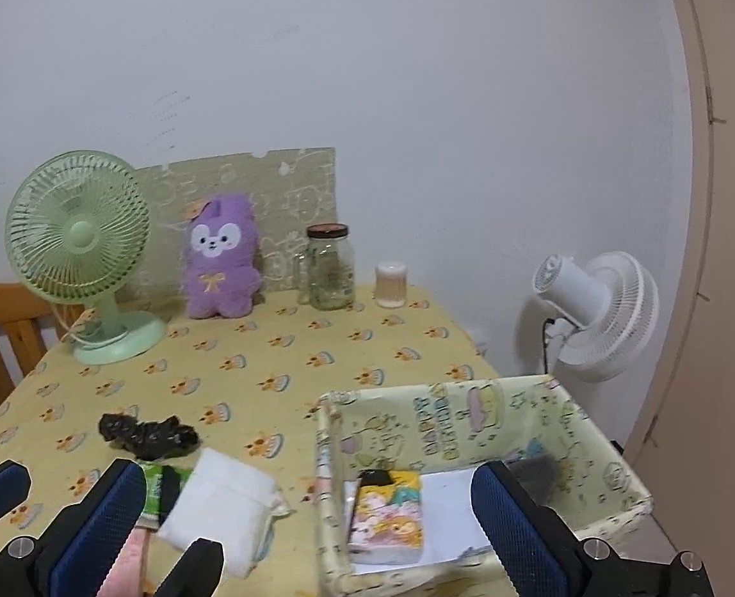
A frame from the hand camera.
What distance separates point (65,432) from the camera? I'd say 347 mm.
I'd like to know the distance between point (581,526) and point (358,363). Around 354 mm, point to point.
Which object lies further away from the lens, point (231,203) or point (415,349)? It's point (231,203).
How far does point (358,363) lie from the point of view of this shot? The camera is 520 mm from point (358,363).
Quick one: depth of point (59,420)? Roughly 366 mm.
